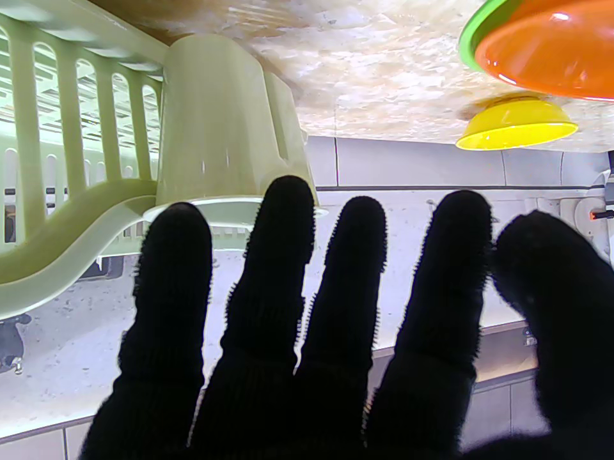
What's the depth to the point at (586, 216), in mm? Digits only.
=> 970
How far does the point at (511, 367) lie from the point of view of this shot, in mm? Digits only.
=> 866
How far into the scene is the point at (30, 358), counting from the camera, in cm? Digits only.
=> 49.1
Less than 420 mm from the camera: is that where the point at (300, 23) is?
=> Yes.
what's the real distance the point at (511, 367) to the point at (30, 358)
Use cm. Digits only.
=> 99.2
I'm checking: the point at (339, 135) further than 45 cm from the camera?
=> Yes.
